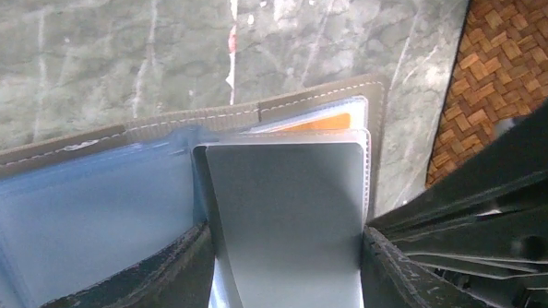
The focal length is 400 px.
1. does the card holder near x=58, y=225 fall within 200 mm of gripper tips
Yes.
